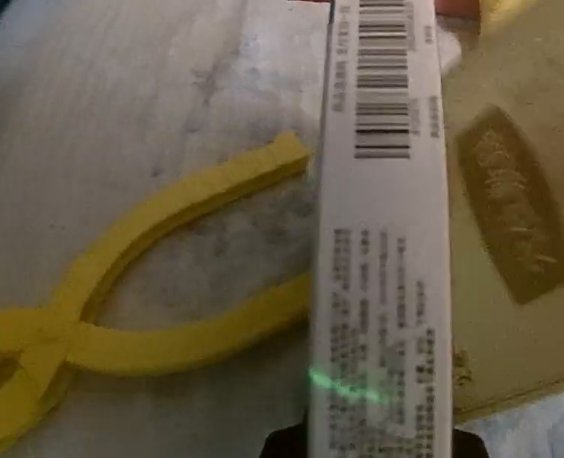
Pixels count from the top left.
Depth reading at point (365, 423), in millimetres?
61
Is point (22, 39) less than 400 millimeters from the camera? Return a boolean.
True
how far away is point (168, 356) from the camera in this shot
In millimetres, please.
118
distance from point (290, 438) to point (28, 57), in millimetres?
199
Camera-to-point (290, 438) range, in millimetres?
90
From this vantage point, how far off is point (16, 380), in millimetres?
109
